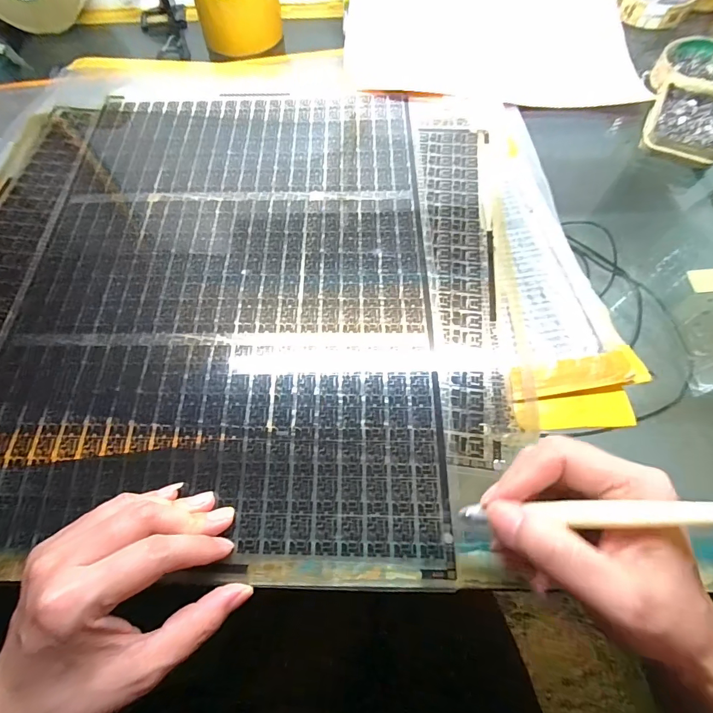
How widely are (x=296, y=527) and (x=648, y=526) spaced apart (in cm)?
16.8

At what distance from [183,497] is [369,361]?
0.473 feet

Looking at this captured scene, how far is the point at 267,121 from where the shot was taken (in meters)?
0.387

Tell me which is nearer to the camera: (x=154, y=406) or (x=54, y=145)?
(x=154, y=406)

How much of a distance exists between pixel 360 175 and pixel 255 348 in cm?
19.1

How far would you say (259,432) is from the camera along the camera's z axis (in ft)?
0.811

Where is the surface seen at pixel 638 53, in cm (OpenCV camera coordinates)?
(33.7, -36.4, 50.8)

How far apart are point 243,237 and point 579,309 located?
26.0 cm

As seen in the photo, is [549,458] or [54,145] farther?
[54,145]

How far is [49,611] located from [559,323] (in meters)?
0.330

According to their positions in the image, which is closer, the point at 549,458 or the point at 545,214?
the point at 549,458

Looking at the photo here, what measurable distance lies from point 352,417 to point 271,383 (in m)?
0.058

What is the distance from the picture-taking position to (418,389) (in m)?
0.262

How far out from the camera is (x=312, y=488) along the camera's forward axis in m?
0.237

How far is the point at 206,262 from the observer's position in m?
0.304

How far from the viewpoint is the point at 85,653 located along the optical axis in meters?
0.165

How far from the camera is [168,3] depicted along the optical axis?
1.521 feet

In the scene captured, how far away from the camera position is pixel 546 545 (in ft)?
0.549

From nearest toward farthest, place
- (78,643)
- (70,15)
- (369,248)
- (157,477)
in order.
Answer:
(78,643) < (157,477) < (369,248) < (70,15)

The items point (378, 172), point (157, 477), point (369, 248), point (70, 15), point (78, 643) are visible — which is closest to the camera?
point (78, 643)

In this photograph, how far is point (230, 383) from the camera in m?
0.258

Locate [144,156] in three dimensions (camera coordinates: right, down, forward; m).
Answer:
(-0.198, -0.186, 0.357)

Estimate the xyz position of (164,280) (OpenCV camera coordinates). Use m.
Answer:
(-0.148, -0.058, 0.295)
